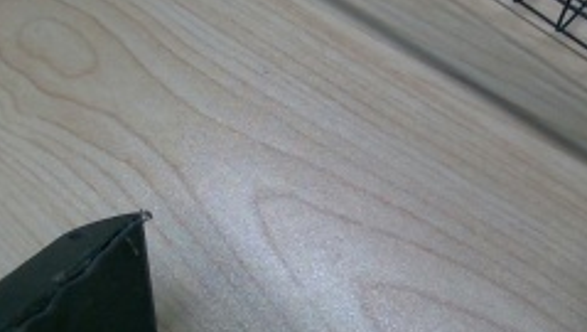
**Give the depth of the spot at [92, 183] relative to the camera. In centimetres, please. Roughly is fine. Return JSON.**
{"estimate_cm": 12}

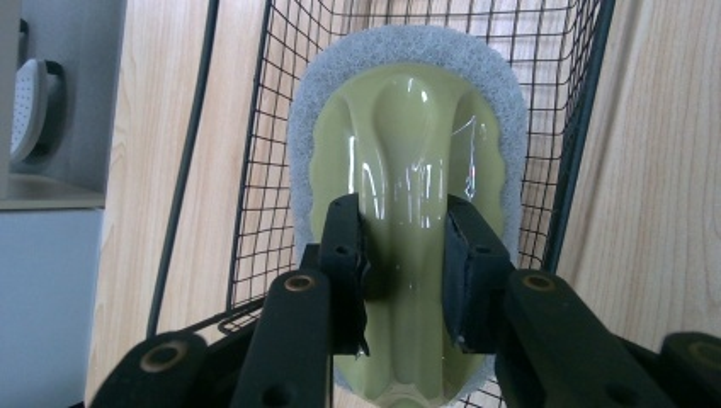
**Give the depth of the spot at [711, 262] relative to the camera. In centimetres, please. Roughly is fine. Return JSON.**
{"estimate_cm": 17}

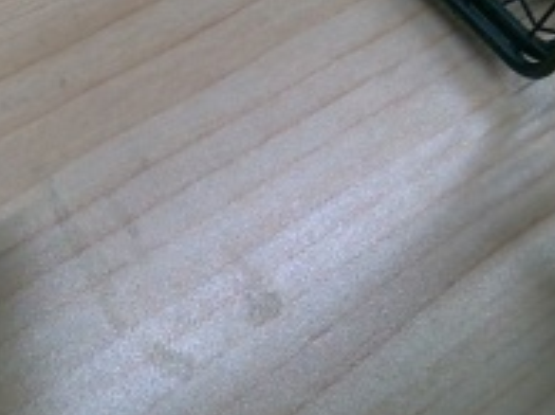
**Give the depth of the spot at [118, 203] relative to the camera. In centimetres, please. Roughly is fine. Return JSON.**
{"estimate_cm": 10}

